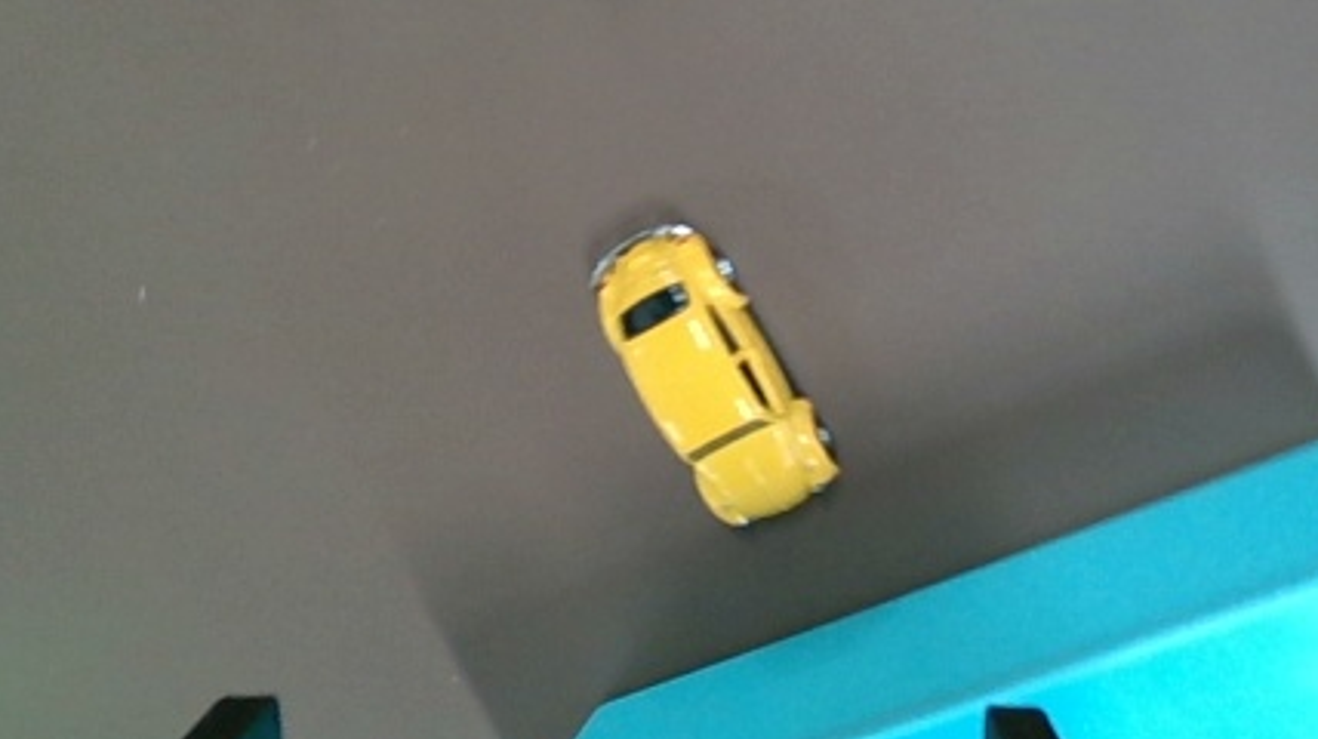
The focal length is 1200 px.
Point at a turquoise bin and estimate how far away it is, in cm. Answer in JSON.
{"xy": [1307, 678], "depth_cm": 41.4}
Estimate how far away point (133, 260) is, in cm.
45.2
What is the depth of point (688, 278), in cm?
39.5
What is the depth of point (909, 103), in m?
0.390
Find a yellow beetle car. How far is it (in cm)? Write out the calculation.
Pixel: (675, 321)
Edges: (632, 237), (788, 509)
Size in pixels = sqrt((788 - 632)**2 + (509 - 237)**2) = 314 px
Real size ~ 10.7 cm
Distance from the camera = focal length * real size / size in pixels = 1200 * 10.7 / 314 = 40.9 cm
